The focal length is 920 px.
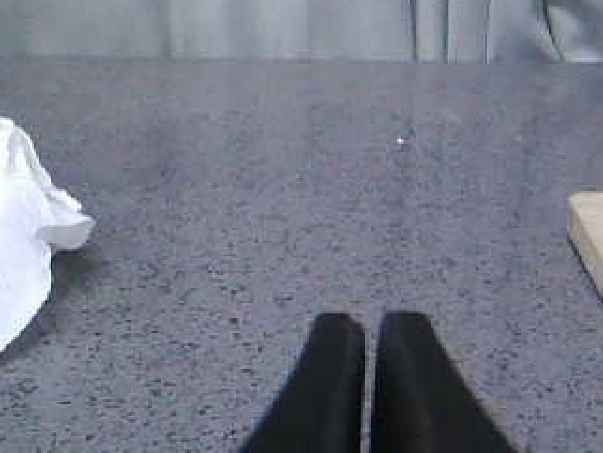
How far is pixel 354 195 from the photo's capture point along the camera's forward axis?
46.9 centimetres

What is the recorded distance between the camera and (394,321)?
112 mm

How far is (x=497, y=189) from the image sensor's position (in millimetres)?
473

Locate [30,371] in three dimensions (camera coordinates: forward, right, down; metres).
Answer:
(0.332, -0.091, 0.048)

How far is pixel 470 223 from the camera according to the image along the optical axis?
1.427 feet

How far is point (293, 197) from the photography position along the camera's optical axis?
0.468 meters

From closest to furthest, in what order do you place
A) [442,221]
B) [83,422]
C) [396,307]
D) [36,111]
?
[83,422] < [396,307] < [442,221] < [36,111]

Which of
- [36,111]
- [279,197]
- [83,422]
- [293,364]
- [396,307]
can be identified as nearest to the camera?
[83,422]

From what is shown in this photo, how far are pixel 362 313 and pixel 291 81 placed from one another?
0.343 m

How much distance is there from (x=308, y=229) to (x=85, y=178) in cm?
13.6

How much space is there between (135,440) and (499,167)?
0.277m

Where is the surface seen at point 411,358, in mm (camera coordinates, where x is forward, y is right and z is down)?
(101, 12, 14)

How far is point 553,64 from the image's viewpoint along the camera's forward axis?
710 mm

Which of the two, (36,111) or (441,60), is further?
(441,60)

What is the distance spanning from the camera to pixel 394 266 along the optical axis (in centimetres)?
39.5

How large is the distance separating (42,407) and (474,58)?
50.2 cm

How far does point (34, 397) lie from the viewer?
31.8cm

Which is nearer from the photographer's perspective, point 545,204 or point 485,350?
point 485,350

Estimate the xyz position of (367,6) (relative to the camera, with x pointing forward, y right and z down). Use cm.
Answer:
(71.5, 5.2, -17.3)

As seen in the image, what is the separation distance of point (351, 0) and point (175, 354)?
44.5cm

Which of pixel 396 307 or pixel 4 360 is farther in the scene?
pixel 396 307

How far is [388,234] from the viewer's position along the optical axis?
0.424m

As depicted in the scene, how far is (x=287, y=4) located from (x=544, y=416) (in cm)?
49.3
